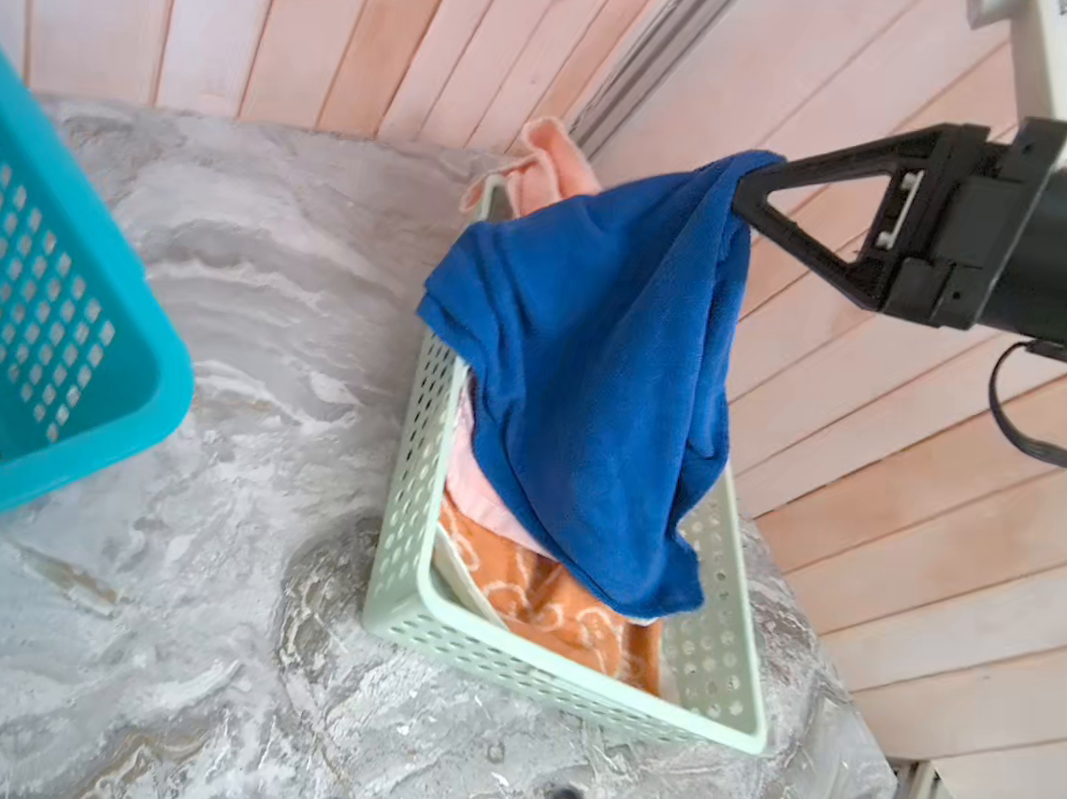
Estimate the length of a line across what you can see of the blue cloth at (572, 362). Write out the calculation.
Actual size ≈ 16.2 cm
Opposite edges: (442, 340), (725, 389)
Size in pixels = √((725 − 442)² + (389 − 340)²) = 287 px
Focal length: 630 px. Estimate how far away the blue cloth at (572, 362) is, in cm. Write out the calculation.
Distance = focal length × actual size / size in pixels = 630 × 16.2 / 287 = 35.6 cm
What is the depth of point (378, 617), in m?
0.34
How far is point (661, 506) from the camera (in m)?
0.37
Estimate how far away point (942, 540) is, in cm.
60.6
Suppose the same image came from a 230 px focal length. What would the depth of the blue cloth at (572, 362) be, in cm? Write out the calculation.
Distance = focal length × actual size / size in pixels = 230 × 16.2 / 287 = 13.0 cm
